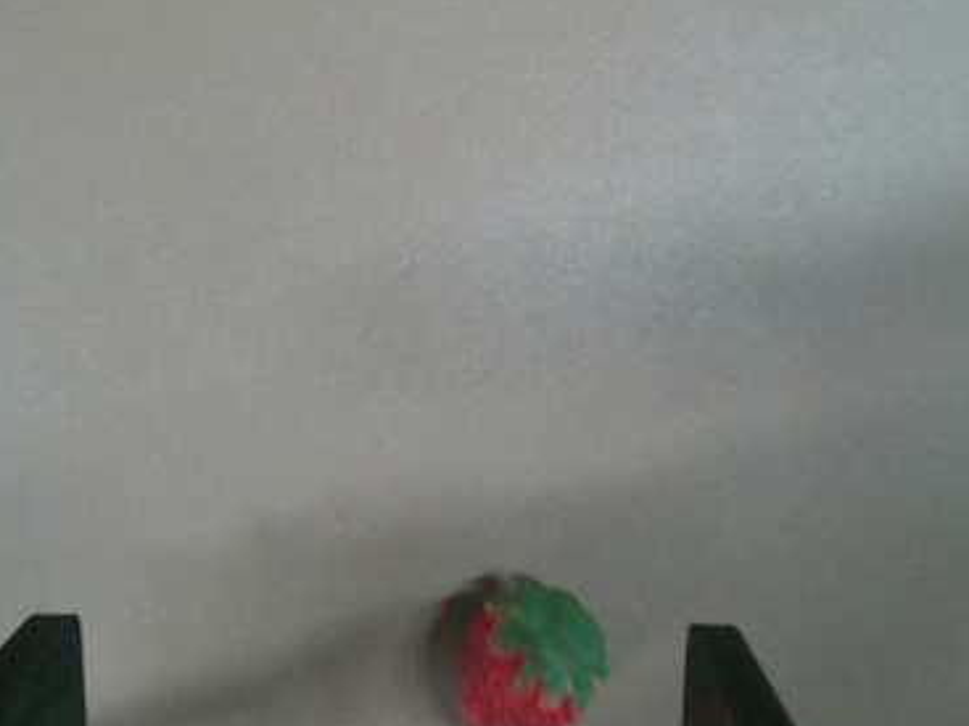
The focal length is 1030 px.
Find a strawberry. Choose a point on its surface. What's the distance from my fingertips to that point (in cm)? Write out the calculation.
Where the fingertips would meet: at (385, 683), depth ≈ 16.4 cm
Strawberry: at (532, 666), depth ≈ 20.6 cm
Forward = object depth - fingertip depth = 20.6 - 16.4 = 4.2 cm
Right of the fingertips ≈ 2.7 cm
Down from the fingertips ≈ 1.3 cm
Distance = √(forward² + right² + down²) = √(4.2² + 2.7² + 1.3²) = 5.2 cm
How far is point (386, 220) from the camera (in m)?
0.233
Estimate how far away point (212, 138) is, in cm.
22.7
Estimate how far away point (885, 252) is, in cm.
25.8
